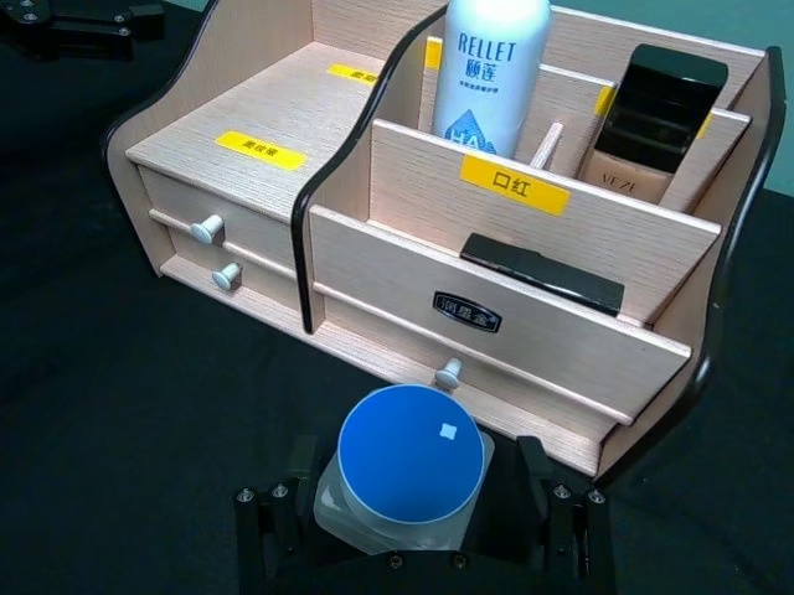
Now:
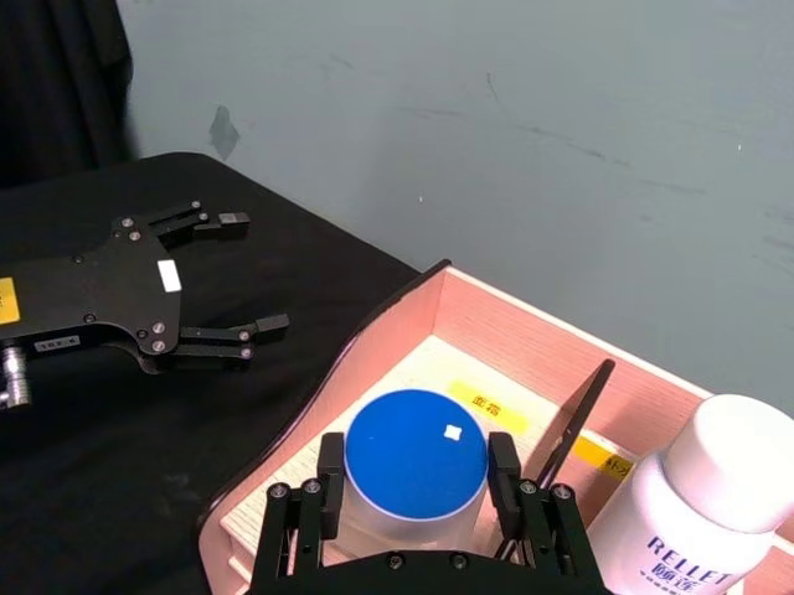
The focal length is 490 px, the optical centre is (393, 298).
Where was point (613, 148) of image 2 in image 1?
out of view
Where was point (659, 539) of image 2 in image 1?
[463, 34]
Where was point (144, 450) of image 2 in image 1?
[66, 192]
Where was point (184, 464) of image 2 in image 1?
[107, 197]
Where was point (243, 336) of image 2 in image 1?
[119, 19]
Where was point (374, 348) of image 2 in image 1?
[247, 21]
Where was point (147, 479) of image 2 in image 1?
[73, 209]
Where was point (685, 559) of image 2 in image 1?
[481, 40]
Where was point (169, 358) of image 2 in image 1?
[46, 35]
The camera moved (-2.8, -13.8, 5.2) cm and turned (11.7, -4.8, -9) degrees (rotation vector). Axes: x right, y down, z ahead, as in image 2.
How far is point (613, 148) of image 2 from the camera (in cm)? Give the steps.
Match in image 1: out of view, so can't triangulate
Depth ≈ 36.9 cm
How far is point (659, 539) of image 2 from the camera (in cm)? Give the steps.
Match in image 1: (463, 34)
Lens distortion: small
Without the rotation = (463, 34) rotated by (-11.7, 4.8, 9) degrees = (529, 164)
Parallax in y = 164 - 539 = -375 px
Pixels from centre = 164 - 298 = -134 px
Depth = (focal length · move down - pixels from centre · move ahead) / parallax = (490 · (-13.8) - (-134) · 5.2) / (-375) = (-6762 - (-696.8)) / (-375) = -6065.2 / (-375) = 16.2 cm
